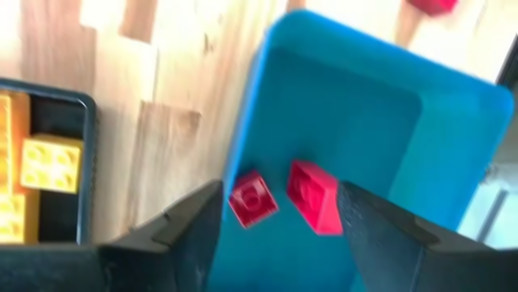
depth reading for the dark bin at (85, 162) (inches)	6
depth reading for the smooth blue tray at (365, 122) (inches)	9
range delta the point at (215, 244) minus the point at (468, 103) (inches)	-4
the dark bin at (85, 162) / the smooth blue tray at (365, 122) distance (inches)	8
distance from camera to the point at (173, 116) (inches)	8
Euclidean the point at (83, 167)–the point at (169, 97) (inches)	3
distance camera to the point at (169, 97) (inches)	8
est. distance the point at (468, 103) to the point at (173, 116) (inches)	9
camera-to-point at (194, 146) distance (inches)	8
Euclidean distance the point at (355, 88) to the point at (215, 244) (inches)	7
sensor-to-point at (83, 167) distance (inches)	6
